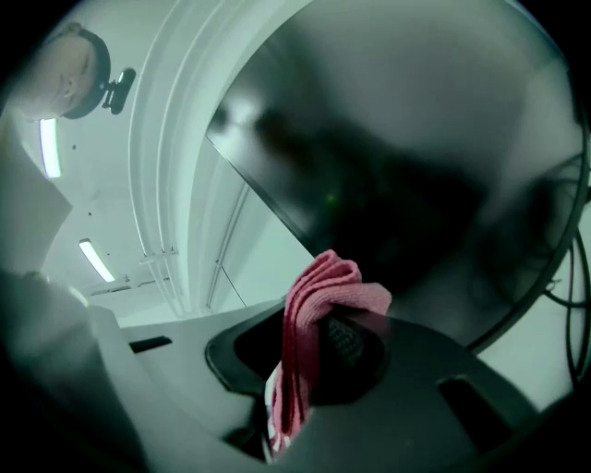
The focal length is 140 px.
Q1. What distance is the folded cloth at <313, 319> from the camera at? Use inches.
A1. 3.0 in

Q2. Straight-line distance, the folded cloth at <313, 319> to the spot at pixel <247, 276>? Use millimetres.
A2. 1272 mm

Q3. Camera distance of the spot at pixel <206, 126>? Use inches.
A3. 24.5 in

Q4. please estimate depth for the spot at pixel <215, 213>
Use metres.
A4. 1.018 m

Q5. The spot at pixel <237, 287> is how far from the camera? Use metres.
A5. 1.367 m

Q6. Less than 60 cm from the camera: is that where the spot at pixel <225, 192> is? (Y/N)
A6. N

